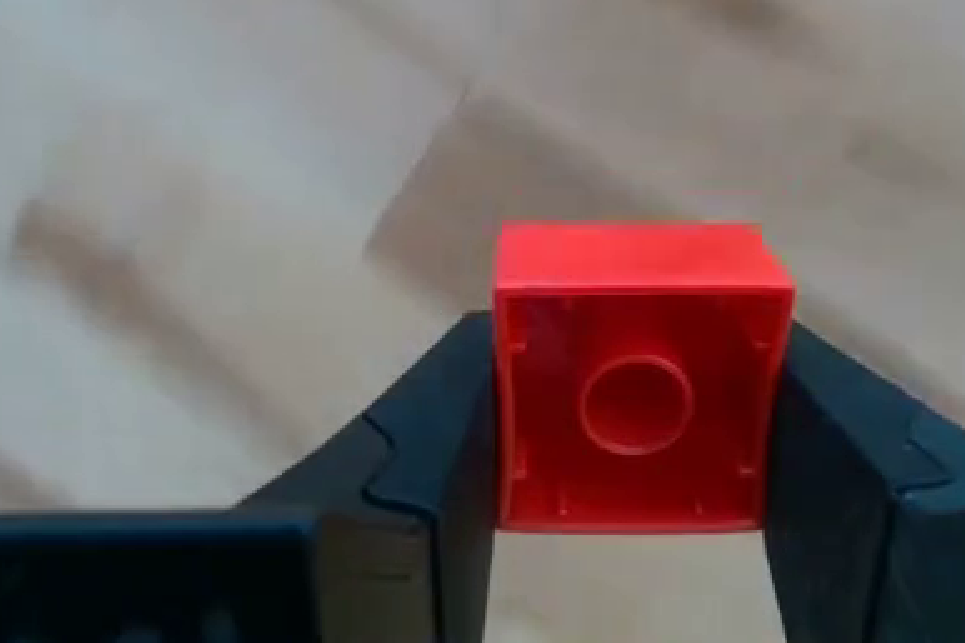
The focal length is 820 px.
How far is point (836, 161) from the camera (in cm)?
15.5
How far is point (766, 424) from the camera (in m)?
0.09
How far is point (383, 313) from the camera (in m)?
0.17
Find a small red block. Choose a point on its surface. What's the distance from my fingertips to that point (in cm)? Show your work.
Where the fingertips would meet: pixel (618, 346), depth ≈ 10.9 cm
Small red block: pixel (641, 306), depth ≈ 8.4 cm
Ahead = object depth − fingertip depth = 8.4 − 10.9 = -2.5 cm
Right of the fingertips ≈ 0.0 cm
Down from the fingertips ≈ -0.8 cm
Straight-line distance = √(ahead² + right² + down²) = √((-2.5)² + 0.0² + (-0.8)²) = 2.6 cm
